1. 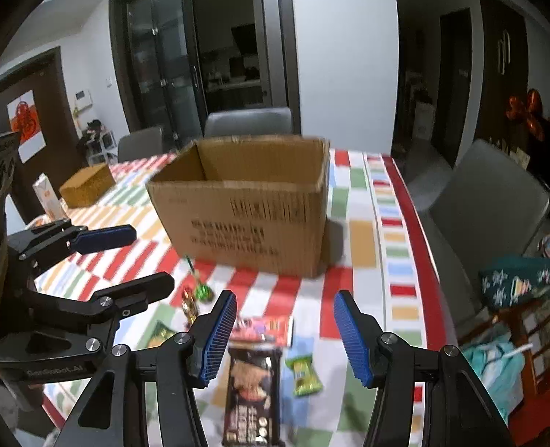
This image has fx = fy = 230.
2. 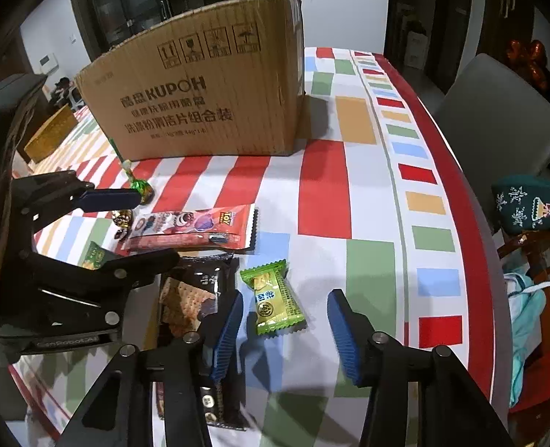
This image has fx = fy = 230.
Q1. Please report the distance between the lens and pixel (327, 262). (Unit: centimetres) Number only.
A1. 15.1

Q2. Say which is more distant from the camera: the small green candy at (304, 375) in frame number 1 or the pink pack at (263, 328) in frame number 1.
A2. pink pack

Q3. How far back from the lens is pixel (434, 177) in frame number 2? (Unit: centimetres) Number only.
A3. 18.0

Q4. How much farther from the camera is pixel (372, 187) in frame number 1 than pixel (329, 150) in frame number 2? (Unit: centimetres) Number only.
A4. 25.7

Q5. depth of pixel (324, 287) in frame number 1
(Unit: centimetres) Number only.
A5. 29.1

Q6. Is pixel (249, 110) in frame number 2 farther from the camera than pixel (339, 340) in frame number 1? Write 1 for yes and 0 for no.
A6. 0

